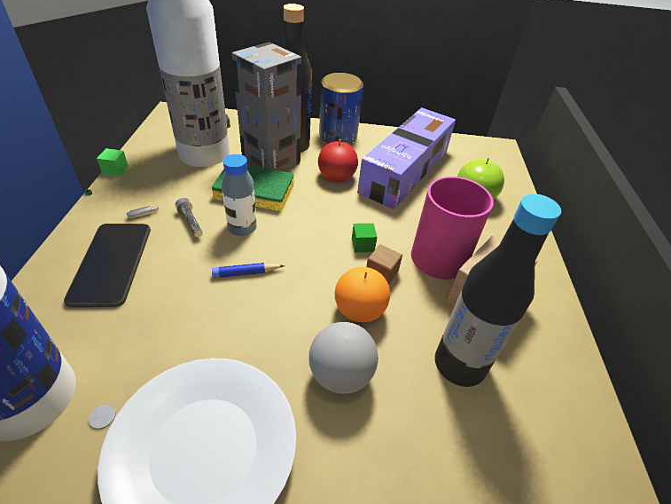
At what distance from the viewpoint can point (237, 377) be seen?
451 millimetres

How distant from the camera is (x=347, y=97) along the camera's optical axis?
2.418 ft

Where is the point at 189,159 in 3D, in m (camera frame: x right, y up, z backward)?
(-0.244, 0.155, -0.724)

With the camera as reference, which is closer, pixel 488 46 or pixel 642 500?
pixel 642 500

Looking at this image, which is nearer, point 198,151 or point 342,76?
point 198,151

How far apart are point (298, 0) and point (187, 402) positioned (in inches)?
33.20

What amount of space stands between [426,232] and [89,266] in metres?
0.432

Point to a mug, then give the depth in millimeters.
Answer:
[448,230], 529 millimeters

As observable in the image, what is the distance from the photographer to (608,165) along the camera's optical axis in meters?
0.617

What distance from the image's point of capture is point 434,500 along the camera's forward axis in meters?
0.397

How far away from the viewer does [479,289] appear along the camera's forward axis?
1.270ft

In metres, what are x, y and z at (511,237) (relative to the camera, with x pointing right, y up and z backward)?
(0.143, 0.012, -0.353)

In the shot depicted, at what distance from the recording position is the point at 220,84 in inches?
26.40

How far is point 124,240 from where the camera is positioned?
23.18 inches

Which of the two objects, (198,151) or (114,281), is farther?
(198,151)

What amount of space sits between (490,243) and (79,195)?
993mm

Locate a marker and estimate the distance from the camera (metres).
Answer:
(243, 270), 0.560 metres

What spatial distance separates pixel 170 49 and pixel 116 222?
254mm

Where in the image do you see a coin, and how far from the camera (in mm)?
(102, 416), 427 mm

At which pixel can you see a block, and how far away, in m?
(385, 262), 0.556 m

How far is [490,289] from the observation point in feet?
1.245
